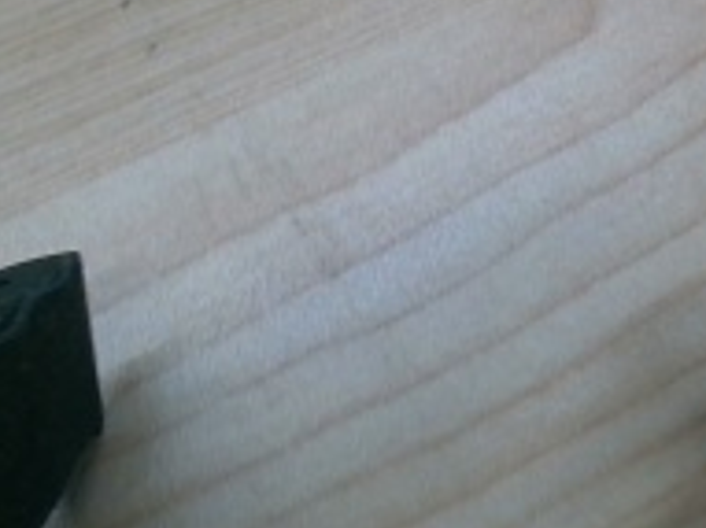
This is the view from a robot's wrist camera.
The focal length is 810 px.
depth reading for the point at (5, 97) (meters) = 0.124
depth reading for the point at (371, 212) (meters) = 0.115
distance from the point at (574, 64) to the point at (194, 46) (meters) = 0.059
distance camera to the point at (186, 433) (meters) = 0.101
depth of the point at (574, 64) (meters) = 0.126
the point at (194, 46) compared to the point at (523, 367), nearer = point at (523, 367)
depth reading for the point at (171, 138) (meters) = 0.121
